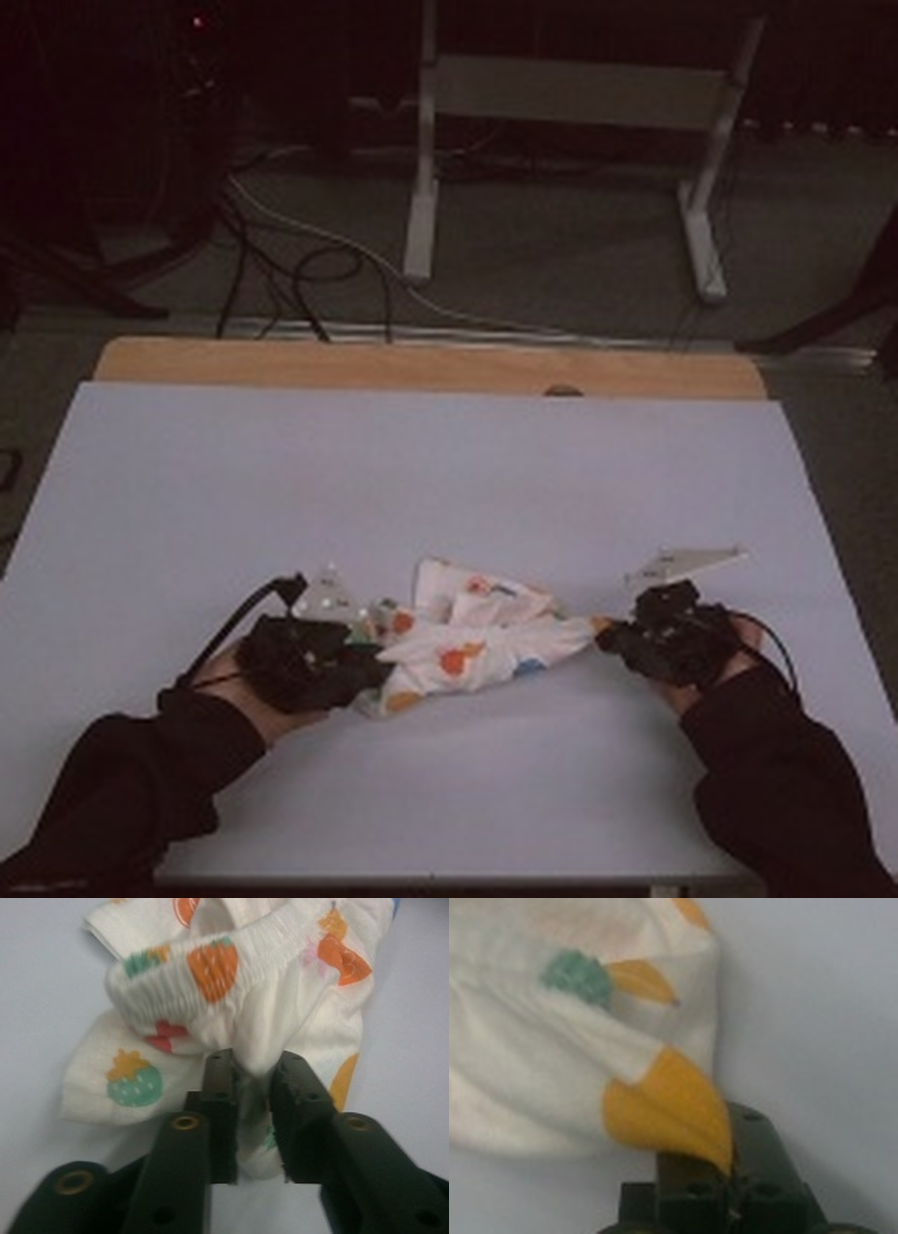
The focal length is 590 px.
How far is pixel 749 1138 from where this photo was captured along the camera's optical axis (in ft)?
0.301

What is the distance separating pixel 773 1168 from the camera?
82mm

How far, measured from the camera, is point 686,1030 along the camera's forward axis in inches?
4.57

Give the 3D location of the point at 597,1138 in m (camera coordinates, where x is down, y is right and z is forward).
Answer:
(0.012, -0.012, 0.091)

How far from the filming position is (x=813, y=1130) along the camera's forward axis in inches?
5.32

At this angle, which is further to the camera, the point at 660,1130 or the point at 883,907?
the point at 883,907

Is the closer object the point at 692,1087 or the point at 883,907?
the point at 692,1087

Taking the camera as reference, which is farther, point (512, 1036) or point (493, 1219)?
point (493, 1219)

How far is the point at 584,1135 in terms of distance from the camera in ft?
0.299

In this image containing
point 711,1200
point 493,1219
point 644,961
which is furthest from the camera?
point 493,1219

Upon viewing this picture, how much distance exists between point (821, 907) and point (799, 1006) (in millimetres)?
32

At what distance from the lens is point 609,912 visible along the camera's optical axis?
0.412 feet

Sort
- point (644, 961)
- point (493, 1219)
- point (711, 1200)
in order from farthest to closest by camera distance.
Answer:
point (493, 1219), point (644, 961), point (711, 1200)

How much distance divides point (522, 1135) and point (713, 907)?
9.8 cm

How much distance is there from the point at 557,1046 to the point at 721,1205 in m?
0.036

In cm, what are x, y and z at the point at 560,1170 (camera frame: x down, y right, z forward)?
(2.4, -2.6, 13.4)

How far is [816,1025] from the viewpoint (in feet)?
0.484

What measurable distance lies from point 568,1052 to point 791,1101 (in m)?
0.065

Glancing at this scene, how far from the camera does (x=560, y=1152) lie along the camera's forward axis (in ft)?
0.305

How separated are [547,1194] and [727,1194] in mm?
63

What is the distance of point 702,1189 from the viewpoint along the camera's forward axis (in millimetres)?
82

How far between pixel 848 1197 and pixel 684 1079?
2.29 inches

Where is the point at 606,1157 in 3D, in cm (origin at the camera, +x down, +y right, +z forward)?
(2.1, -1.5, 13.0)
